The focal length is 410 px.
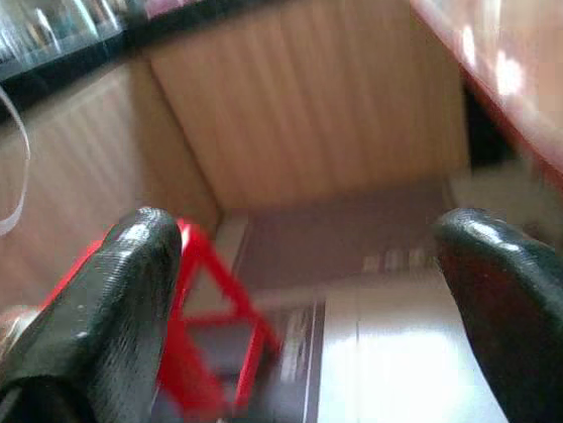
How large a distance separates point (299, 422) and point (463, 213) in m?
0.891

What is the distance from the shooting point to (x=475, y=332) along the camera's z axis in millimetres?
85

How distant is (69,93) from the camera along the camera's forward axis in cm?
98.1

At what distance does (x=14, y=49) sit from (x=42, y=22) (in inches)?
7.74

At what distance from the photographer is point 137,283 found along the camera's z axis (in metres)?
0.072

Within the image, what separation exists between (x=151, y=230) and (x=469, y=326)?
7.1cm

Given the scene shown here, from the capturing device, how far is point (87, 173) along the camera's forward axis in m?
0.978

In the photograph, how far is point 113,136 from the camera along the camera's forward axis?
1.088 metres

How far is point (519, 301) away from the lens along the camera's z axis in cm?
6.9

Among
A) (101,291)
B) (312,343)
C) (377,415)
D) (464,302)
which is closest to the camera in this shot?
(101,291)

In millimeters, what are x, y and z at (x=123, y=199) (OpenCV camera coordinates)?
(-416, -33, 1081)

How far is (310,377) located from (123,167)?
71.9 centimetres

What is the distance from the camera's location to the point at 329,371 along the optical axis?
3.098 feet

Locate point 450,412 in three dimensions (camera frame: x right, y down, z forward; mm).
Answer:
(333, 395, 805)

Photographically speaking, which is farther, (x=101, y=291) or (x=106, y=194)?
(x=106, y=194)

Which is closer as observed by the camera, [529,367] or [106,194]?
[529,367]

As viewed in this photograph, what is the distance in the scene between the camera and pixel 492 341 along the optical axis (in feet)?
0.257

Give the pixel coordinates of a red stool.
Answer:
[209, 320]
